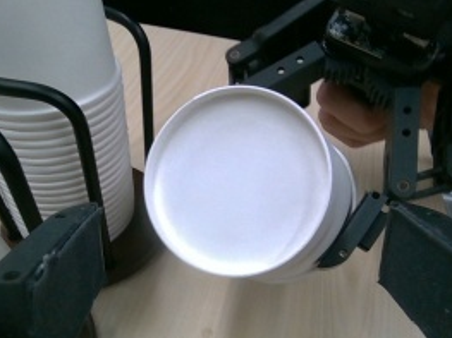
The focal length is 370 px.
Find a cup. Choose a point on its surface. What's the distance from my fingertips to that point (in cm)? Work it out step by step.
Where the fingertips would meet: at (238, 223), depth ≈ 11.4 cm
Cup: at (250, 187), depth ≈ 10.6 cm
Forward = object depth - fingertip depth = 10.6 - 11.4 = -0.8 cm
Right of the fingertips ≈ 0.3 cm
Down from the fingertips ≈ -1.1 cm
Total distance = √(forward² + right² + down²) = √((-0.8)² + 0.3² + (-1.1)²) = 1.4 cm
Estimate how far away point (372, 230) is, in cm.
15.5
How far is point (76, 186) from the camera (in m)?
0.188
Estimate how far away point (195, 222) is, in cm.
11.1
